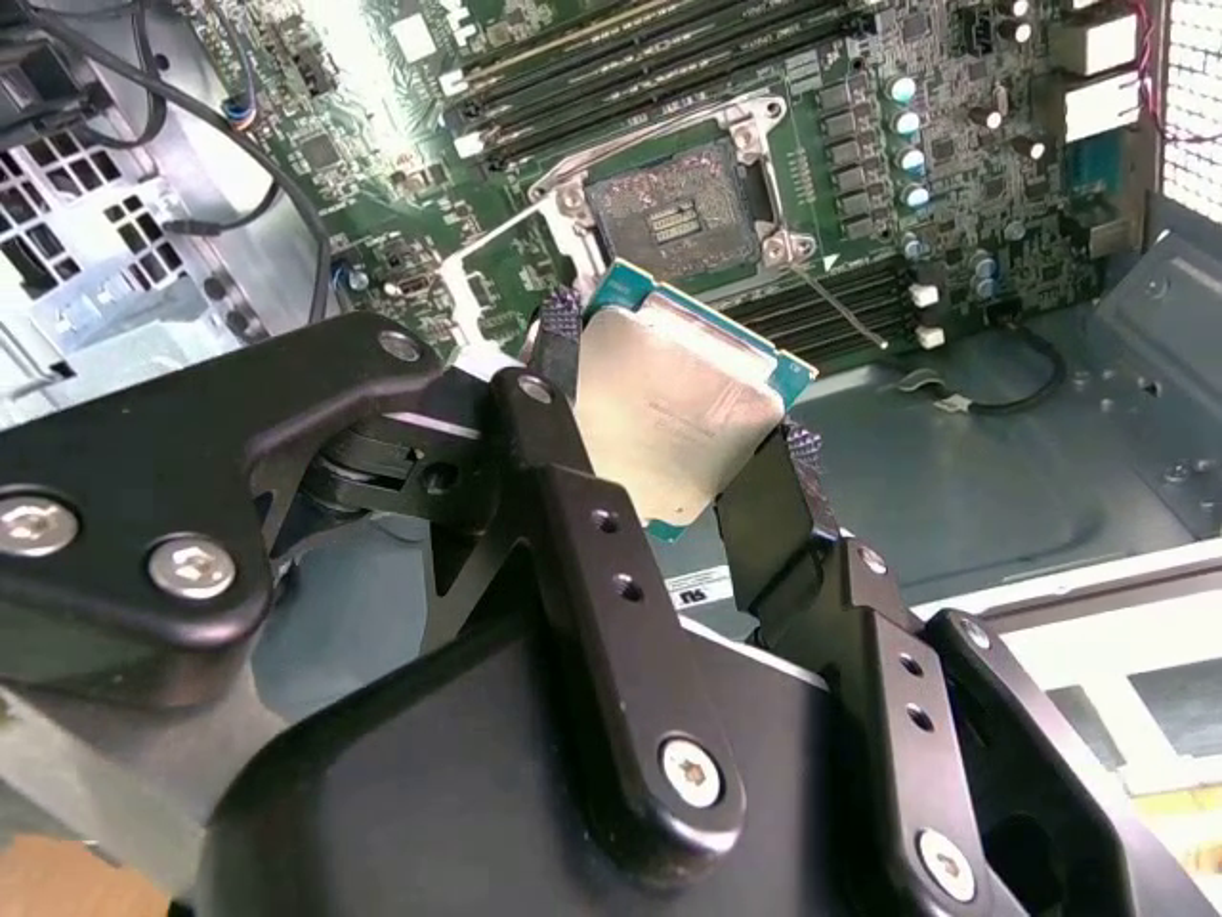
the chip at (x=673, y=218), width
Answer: Approximately 2.3 inches.
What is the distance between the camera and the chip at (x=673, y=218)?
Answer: Approximately 11.9 inches.
